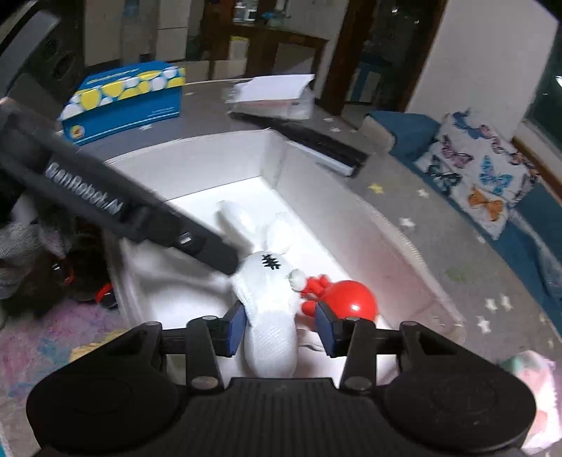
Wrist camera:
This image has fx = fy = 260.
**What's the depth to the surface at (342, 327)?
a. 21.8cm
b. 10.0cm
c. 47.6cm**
b

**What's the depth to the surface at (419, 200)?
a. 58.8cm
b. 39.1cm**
b

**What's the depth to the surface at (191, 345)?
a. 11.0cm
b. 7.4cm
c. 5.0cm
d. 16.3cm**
b

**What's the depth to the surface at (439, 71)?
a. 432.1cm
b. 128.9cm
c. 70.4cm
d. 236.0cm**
b

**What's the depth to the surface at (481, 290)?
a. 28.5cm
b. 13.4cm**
a

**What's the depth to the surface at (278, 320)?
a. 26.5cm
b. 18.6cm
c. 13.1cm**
c

